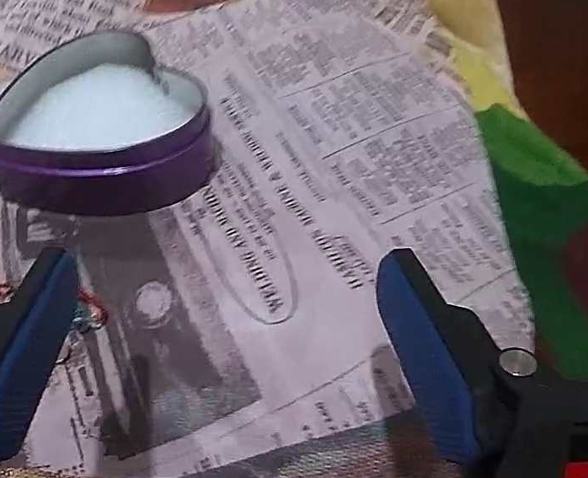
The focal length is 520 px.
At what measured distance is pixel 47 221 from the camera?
7.81 inches

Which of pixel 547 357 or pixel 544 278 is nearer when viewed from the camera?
pixel 547 357

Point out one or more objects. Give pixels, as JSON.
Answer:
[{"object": "tin", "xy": [104, 144]}]

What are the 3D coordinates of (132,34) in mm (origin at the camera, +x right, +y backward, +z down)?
(-79, -233, -100)

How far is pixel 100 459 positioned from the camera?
142 millimetres

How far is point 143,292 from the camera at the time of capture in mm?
180

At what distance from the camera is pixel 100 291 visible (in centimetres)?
17.9

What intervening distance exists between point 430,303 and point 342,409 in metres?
0.071

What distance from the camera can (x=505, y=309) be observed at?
181mm

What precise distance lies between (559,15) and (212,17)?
1.567 m

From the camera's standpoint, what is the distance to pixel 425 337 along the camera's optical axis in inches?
3.85

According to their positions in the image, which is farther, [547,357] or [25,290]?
[547,357]

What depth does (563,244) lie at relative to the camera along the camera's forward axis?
21.8cm

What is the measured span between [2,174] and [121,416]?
113 millimetres

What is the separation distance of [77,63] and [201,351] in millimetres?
162

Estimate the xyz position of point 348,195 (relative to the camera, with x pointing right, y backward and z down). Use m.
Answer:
(0.023, -0.218, -0.018)

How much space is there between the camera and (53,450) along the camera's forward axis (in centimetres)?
14.0

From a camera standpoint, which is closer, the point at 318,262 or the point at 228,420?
the point at 228,420
